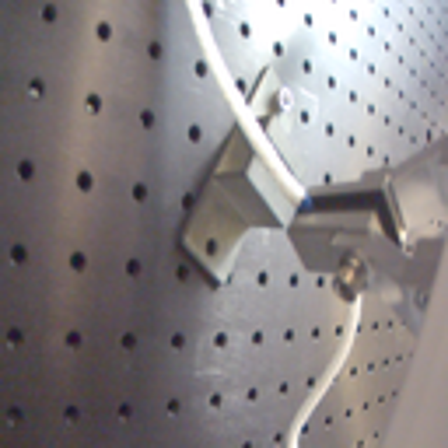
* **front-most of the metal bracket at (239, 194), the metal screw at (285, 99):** metal bracket
